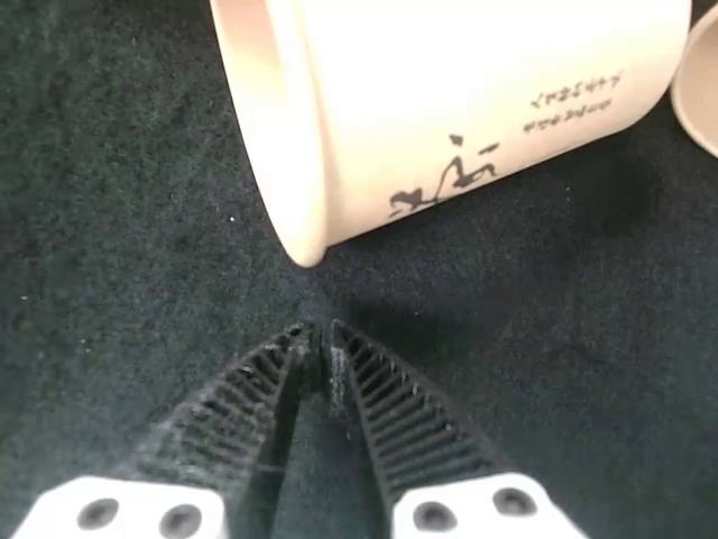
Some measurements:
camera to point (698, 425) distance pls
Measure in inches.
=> About 6.2 inches.
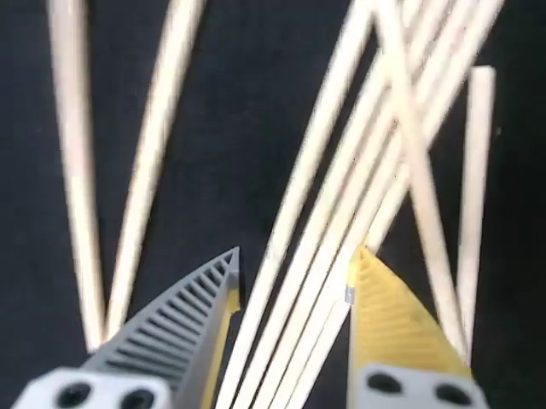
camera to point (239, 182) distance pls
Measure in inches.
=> About 5.2 inches.
